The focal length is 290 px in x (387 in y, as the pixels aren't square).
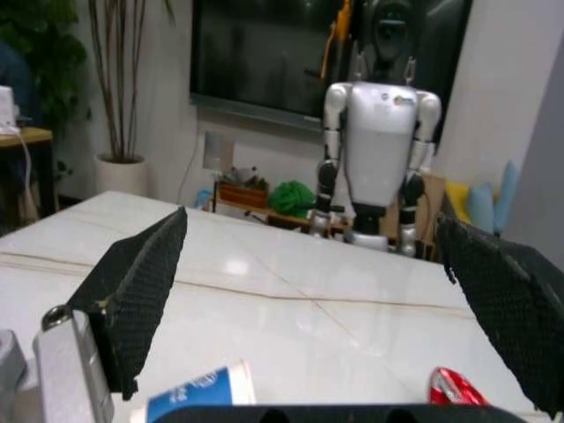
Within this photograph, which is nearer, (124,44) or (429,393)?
(429,393)

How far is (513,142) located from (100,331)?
279.6 cm

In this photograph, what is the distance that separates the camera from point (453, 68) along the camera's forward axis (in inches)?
79.78

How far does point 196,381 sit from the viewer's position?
0.28 metres

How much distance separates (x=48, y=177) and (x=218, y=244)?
139.4 cm

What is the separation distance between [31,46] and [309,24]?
196.9cm

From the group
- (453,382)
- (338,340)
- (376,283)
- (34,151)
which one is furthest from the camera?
(34,151)

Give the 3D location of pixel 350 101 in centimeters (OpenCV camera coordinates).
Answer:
(22.7, -26.5, 89.8)

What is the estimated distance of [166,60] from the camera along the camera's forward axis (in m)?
2.40

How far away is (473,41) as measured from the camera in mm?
2046

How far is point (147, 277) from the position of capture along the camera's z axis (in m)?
0.09

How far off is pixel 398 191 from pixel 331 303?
46.9 centimetres

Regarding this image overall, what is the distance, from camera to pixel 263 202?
219.2cm

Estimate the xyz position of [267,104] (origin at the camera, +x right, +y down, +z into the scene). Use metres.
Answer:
(-0.084, -0.648, 2.257)

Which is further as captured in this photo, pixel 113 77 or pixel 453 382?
pixel 113 77

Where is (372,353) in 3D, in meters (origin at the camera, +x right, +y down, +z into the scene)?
(0.166, 0.184, 0.501)

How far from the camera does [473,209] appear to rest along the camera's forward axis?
2030 mm

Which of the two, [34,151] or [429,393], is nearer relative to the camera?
[429,393]

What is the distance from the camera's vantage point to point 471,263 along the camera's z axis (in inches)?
3.87

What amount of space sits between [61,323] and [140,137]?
2.82 metres

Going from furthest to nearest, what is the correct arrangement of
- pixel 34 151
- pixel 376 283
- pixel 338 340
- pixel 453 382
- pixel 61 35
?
pixel 61 35
pixel 34 151
pixel 376 283
pixel 338 340
pixel 453 382

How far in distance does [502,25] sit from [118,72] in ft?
9.44

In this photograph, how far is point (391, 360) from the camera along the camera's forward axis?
49.4 centimetres
